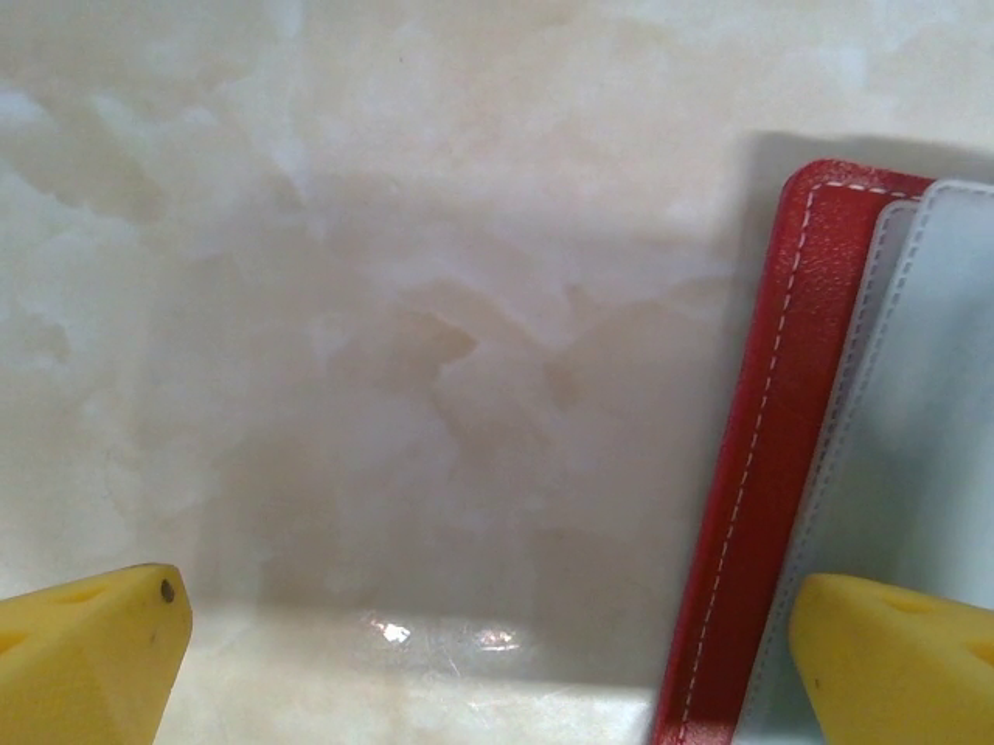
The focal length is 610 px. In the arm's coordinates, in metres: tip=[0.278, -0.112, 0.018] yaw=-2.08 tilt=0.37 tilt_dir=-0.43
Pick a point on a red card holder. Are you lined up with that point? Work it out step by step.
Red card holder: pixel (833, 200)
Where the gripper would land: (493, 578)
Gap right in the image ≈ 0.048 m
Gap up in the image ≈ 0.060 m
Image right, in the arm's axes = (cos(yaw), sin(yaw)) = (cos(-2.08), sin(-2.08)) = (-0.487, -0.873)
Image up, in the arm's axes = (-sin(yaw), cos(yaw)) = (0.873, -0.487)
Move = gap right * image right + gap up * image up = 0.048 * (-0.487, -0.873) + 0.060 * (0.873, -0.487) = (0.029, -0.071) m
Goal = tip + move = (0.278, -0.112) + (0.029, -0.071) = (0.307, -0.183) m
Length of the move = sqrt(0.029^2 + (-0.071)^2) = 0.077 m
Lined up (within 0.02 m)? 0.077 >= 0.02, so no
